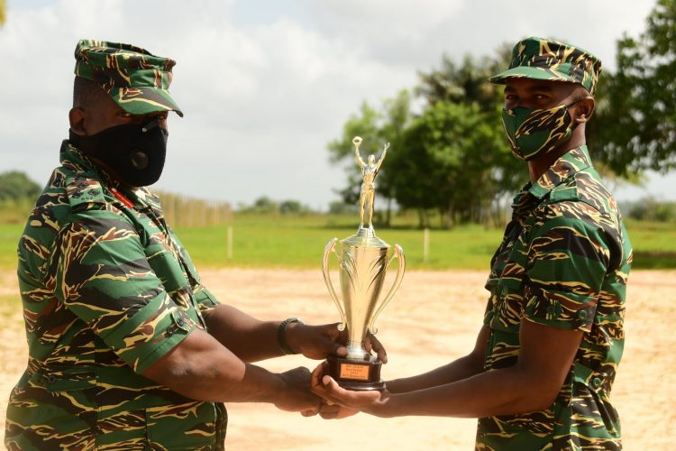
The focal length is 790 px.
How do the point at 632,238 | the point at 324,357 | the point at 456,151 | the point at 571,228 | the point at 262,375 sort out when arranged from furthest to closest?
the point at 456,151 → the point at 632,238 → the point at 324,357 → the point at 262,375 → the point at 571,228

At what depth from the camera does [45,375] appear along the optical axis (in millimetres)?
3268

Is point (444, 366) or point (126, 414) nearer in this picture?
point (126, 414)

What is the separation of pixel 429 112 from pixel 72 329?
61.6m

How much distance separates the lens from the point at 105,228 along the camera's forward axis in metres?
3.11

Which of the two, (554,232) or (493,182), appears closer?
(554,232)

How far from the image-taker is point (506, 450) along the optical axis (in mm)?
3164

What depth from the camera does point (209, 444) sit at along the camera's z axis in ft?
11.5

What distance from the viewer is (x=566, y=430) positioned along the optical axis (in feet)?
9.89

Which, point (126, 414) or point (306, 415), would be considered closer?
point (126, 414)

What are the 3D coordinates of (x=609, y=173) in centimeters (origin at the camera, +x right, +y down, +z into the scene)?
(2028, -387, 5894)

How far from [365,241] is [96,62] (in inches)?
59.0

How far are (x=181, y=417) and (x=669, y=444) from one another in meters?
5.38

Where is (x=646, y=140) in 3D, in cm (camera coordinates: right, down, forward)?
(1087, -300, 2781)

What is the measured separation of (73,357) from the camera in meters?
3.23

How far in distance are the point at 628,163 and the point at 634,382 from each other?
19.6 meters

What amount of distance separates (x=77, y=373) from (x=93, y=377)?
63 millimetres

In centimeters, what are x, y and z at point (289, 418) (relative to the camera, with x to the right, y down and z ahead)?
(-47, 188, 768)

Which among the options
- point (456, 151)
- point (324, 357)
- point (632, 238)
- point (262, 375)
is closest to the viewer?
point (262, 375)

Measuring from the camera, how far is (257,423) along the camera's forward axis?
7527mm

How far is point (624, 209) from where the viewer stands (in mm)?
62594

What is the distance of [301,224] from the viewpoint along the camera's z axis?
7156 centimetres

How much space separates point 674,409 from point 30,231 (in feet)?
24.0
